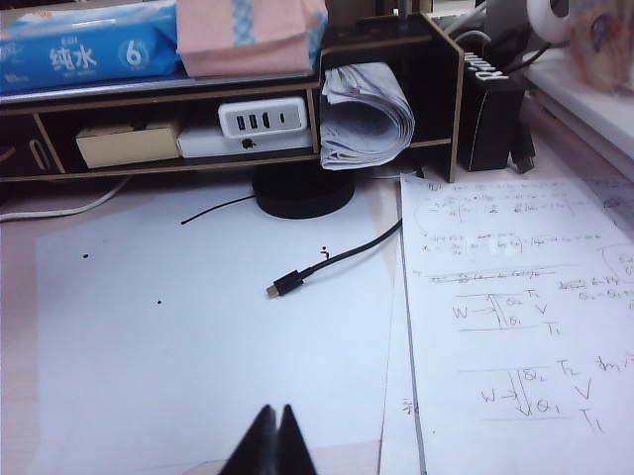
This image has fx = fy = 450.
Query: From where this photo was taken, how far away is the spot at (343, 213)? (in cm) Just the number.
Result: 41.1
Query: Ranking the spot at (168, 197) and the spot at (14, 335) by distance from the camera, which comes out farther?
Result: spot at (168, 197)
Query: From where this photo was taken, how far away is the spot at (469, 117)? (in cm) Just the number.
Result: 43.6
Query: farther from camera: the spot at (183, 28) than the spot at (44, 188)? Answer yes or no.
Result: no
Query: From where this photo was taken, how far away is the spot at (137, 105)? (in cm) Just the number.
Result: 44.7
